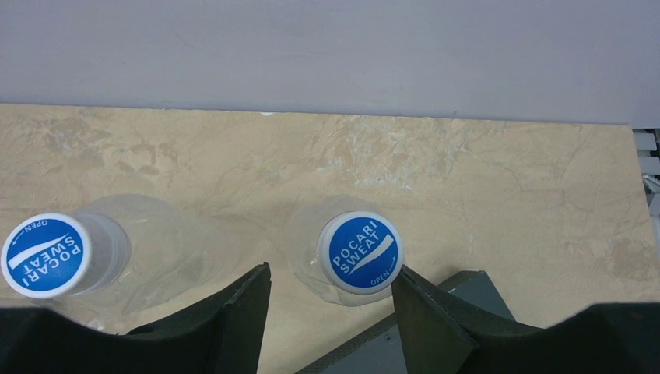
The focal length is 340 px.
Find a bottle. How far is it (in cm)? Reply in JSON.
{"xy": [102, 260], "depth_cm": 12.2}
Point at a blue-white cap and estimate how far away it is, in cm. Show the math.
Position in the image: (360, 245)
Opposite edges: (317, 252), (403, 252)
Span in the image = 403 − 317 = 86 px
Actual span ≈ 2.7 cm
Distance from the camera = focal length × actual span ÷ span in the image = 340 × 2.7 ÷ 86 = 10.7 cm
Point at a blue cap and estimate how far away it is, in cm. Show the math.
Position in the image: (47, 256)
Opposite edges: (45, 213), (45, 298)
Span in the image = 298 − 213 = 85 px
Actual span ≈ 2.8 cm
Distance from the camera = focal length × actual span ÷ span in the image = 340 × 2.8 ÷ 85 = 11.2 cm
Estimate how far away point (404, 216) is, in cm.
33.9
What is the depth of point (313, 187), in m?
0.340
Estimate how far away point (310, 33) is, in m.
0.247
